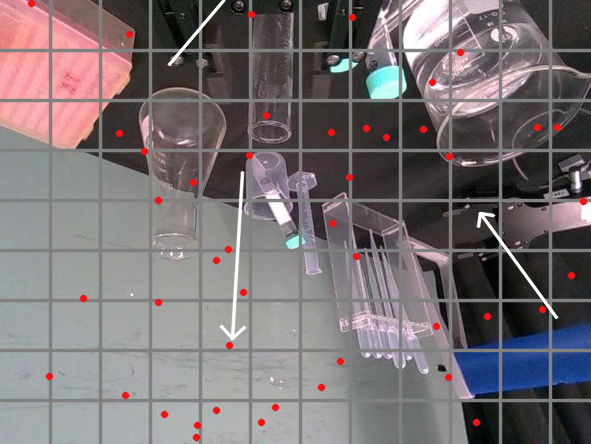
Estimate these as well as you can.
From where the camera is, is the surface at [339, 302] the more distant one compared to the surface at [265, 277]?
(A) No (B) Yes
(A)

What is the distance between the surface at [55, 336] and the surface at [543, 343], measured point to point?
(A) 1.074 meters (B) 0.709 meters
(B)

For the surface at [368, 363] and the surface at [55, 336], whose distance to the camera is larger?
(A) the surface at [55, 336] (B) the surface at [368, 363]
(B)

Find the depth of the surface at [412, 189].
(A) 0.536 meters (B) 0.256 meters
(A)

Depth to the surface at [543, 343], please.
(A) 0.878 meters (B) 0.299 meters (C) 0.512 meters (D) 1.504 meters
(C)

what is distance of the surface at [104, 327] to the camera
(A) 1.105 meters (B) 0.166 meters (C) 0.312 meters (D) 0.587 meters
(D)

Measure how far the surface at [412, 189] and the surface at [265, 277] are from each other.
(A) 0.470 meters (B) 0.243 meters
(A)

